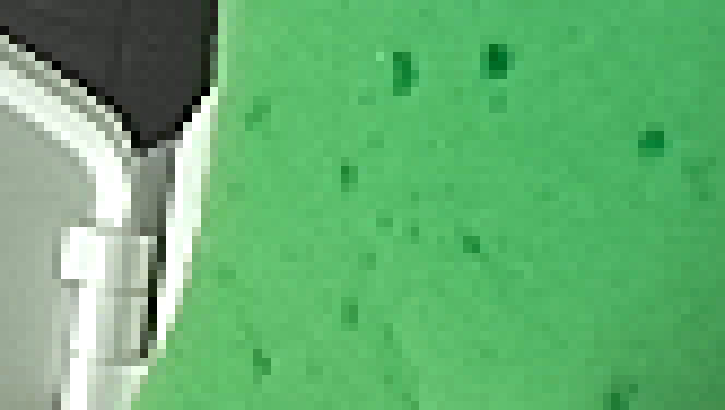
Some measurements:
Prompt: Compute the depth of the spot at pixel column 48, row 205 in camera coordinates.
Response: It's about 25.5 centimeters away.

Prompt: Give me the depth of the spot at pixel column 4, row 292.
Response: Around 25.0 centimeters.

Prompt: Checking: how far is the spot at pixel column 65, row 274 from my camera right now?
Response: About 25.7 centimeters from the camera.

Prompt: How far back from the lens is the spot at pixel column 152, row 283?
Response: Roughly 25.2 centimeters.

